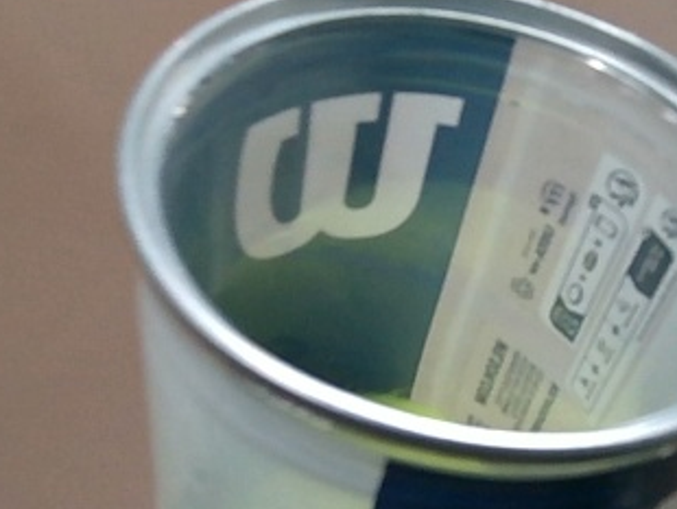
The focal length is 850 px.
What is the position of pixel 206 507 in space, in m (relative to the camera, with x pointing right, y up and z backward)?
(-0.017, -0.033, -0.110)

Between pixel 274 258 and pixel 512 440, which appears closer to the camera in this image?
pixel 512 440

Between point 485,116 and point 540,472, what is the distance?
7.7cm

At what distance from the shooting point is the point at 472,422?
172mm

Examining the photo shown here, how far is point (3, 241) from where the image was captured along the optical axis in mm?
352

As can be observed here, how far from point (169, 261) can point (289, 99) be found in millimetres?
50

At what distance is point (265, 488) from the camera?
0.10m

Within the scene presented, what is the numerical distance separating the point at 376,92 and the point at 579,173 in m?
0.04

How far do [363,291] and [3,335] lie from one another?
0.20 m

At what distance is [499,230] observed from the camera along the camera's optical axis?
154 mm

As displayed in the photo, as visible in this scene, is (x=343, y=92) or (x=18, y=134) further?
(x=18, y=134)

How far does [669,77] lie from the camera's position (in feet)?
0.43

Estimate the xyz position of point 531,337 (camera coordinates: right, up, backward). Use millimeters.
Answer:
(37, -16, -158)

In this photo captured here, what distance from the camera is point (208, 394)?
9.5 cm

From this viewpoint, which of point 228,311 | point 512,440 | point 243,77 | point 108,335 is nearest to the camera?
point 512,440

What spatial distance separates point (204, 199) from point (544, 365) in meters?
0.07

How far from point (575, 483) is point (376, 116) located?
7.8 centimetres

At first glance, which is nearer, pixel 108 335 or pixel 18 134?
pixel 108 335

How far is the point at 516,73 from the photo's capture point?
0.465 ft

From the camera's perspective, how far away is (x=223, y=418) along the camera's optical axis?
0.10m

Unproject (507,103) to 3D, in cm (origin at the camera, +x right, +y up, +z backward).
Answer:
(2.9, 2.6, -14.4)

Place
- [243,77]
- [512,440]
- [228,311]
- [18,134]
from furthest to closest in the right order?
[18,134] → [228,311] → [243,77] → [512,440]

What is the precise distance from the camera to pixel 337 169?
15.0 cm
